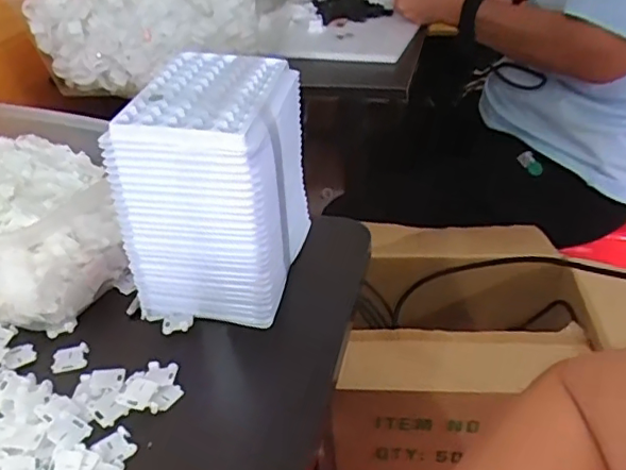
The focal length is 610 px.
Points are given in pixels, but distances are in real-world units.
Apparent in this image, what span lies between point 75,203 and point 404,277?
40.8 cm

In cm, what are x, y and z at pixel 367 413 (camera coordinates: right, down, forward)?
(5.3, 17.3, 59.1)

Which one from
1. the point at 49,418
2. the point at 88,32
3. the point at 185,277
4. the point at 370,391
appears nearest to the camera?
the point at 49,418

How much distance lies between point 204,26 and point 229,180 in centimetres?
39.4

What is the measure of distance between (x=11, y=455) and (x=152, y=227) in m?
0.150

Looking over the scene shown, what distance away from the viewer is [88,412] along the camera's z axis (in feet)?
1.187

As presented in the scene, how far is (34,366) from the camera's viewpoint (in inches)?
15.80

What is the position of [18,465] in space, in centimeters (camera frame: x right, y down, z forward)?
(-15.9, 12.4, 32.7)

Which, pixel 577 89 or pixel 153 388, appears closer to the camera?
pixel 153 388

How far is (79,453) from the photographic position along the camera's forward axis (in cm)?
33.3

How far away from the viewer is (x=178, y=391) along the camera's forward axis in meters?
0.373

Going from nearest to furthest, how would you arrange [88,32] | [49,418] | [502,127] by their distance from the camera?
1. [49,418]
2. [88,32]
3. [502,127]

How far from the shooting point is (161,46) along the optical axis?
2.334 ft

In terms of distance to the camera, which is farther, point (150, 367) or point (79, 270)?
point (79, 270)

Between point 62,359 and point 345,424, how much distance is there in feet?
0.989

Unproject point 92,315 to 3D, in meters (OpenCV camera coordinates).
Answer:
(-0.159, 0.058, 0.438)

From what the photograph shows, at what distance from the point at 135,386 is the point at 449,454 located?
0.376m

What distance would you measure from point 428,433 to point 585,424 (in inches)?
12.94

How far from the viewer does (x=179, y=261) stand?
1.315 ft

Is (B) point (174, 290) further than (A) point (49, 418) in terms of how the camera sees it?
Yes

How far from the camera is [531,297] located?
2.415 ft

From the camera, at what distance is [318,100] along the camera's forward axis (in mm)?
856

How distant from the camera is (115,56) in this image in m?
0.711
